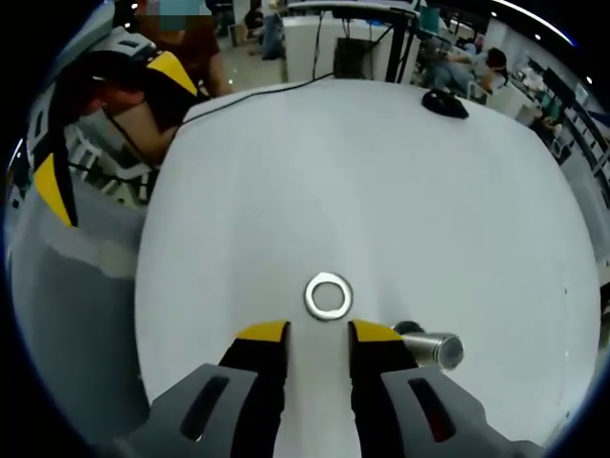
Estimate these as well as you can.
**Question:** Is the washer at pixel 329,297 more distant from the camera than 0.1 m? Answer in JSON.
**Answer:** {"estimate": true}

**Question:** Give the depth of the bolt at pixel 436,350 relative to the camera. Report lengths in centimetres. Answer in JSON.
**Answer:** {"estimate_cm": 6.8}

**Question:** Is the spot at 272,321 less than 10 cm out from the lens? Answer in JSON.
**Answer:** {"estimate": false}

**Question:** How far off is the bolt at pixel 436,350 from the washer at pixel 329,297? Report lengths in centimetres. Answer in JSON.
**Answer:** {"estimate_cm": 8.6}

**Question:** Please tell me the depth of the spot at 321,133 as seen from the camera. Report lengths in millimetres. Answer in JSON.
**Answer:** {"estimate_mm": 220}

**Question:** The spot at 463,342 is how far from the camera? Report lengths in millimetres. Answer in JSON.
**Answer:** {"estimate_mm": 118}

